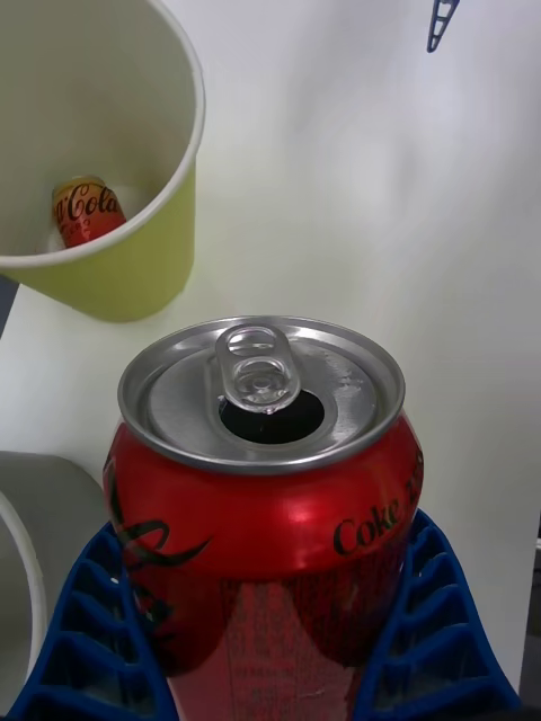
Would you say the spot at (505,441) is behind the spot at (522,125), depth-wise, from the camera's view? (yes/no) no
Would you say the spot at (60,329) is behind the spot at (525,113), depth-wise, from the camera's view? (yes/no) no
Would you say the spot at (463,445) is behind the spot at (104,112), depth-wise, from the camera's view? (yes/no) yes
